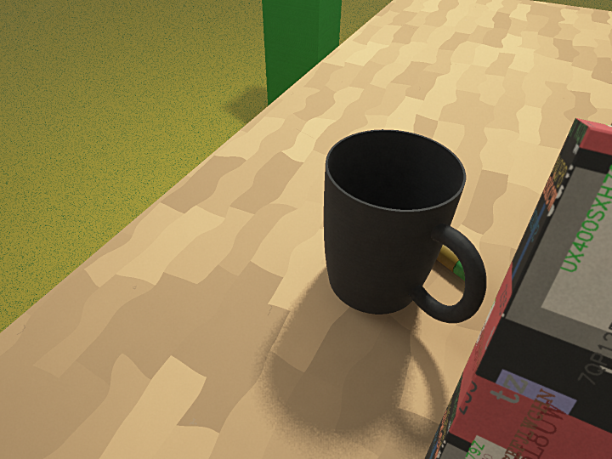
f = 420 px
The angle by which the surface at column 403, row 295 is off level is 83°.
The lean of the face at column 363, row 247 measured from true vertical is 2°.
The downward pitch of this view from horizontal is 44°.
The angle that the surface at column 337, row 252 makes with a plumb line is 3°.
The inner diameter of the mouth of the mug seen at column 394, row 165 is 2.9 inches.
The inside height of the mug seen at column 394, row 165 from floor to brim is 3.6 inches.
